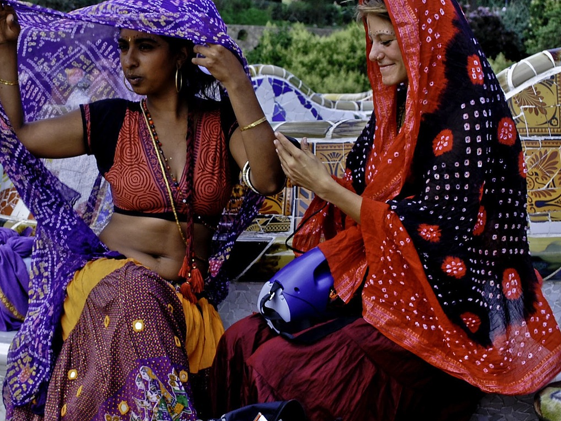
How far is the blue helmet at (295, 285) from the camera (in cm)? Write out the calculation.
Endpoints: (261, 314), (328, 265)
Actual size ≈ 27.3 cm
Size in pixels = √((328 − 261)² + (314 − 265)²) = 83 px
Focal length ≈ 860 px
Distance = focal length × actual size ÷ size in pixels = 860 × 27.3 ÷ 83 = 282.9 cm
